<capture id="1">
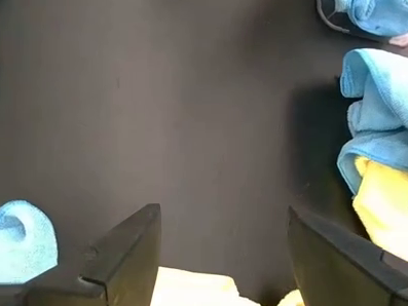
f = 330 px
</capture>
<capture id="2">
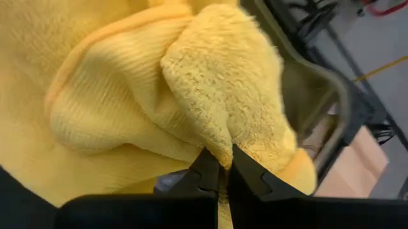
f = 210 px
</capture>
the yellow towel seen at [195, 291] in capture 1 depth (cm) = 26.3
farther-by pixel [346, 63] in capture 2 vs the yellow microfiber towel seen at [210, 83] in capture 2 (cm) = 143.3
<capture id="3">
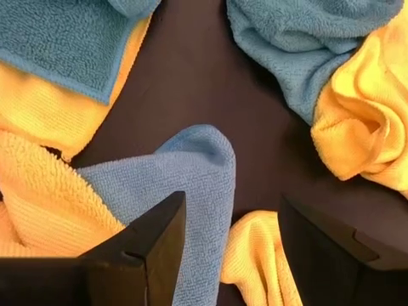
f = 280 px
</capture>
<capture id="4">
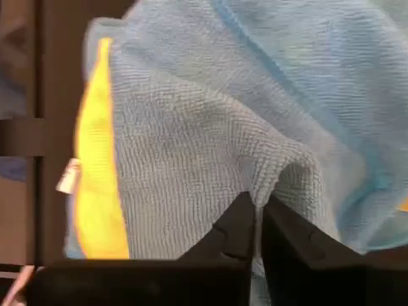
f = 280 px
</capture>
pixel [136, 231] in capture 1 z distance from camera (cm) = 8.0
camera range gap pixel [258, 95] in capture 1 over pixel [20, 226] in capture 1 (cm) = 11.5
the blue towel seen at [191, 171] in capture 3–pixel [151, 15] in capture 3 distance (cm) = 10.9
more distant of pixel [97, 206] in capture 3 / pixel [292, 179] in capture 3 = pixel [292, 179] in capture 3
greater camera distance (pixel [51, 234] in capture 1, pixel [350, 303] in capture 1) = pixel [51, 234] in capture 1
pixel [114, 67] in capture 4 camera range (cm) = 11.9
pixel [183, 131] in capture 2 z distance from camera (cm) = 9.7
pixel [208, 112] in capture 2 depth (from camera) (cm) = 8.7
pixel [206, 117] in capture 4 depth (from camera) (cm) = 10.8
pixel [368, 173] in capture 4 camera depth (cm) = 12.0
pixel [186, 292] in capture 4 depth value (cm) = 3.6
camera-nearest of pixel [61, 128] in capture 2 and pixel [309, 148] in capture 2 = pixel [61, 128] in capture 2
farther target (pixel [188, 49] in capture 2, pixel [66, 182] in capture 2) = pixel [66, 182] in capture 2
